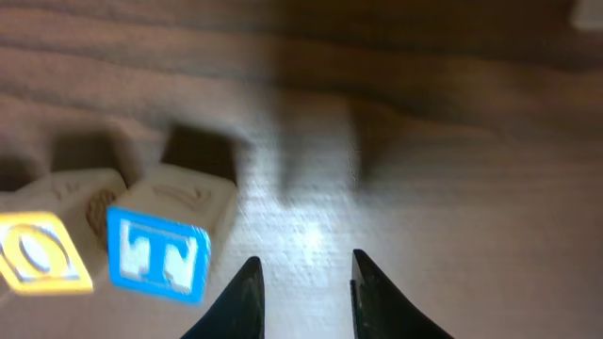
The real-world width of the blue block seen at <160, 248> is close to 1.2 in.
The blue block seen at <160, 248> sits 3.5 in from the camera.
